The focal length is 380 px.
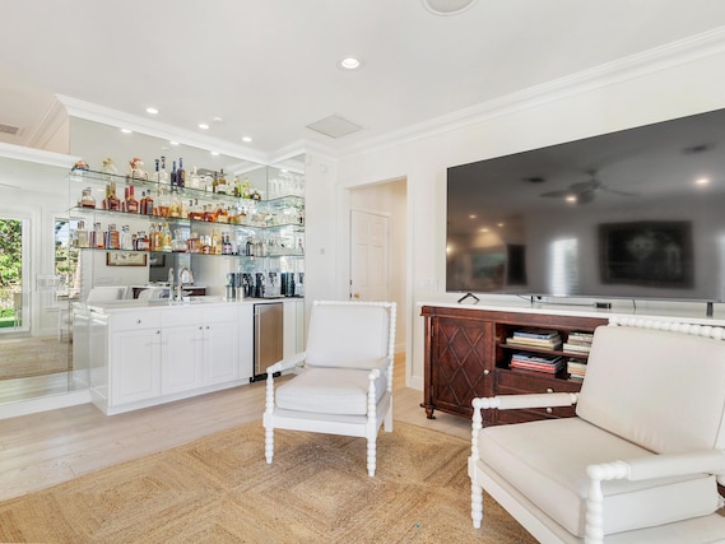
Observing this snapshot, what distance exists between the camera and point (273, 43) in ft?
8.12

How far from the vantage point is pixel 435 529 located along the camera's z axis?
5.66ft

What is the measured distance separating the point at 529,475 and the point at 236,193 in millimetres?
4084

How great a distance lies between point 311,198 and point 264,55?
78.6 inches

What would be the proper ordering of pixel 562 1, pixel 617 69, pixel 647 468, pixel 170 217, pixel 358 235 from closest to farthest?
pixel 647 468
pixel 562 1
pixel 617 69
pixel 170 217
pixel 358 235

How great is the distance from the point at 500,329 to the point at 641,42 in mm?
2039

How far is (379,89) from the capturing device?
3.06 meters

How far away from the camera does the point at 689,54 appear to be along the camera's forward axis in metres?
2.40

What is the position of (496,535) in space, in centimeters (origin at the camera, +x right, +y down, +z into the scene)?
(59, 117, 169)

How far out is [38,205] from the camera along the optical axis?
11.0 feet

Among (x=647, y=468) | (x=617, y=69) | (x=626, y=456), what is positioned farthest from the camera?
(x=617, y=69)

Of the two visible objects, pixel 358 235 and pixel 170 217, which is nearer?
pixel 170 217

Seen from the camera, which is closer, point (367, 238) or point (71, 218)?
point (71, 218)

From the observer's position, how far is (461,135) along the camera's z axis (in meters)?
3.55

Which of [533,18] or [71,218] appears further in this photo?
[71,218]

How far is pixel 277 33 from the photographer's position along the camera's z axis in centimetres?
237

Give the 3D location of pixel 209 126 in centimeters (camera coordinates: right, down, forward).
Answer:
(-153, -146, 385)

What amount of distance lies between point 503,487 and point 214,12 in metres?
2.81

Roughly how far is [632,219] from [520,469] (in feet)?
5.89

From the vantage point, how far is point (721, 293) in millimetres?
2094

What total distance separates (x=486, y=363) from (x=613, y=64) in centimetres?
225

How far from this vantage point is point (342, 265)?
4713 millimetres

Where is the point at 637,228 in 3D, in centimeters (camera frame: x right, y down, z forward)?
(171, -27, 236)
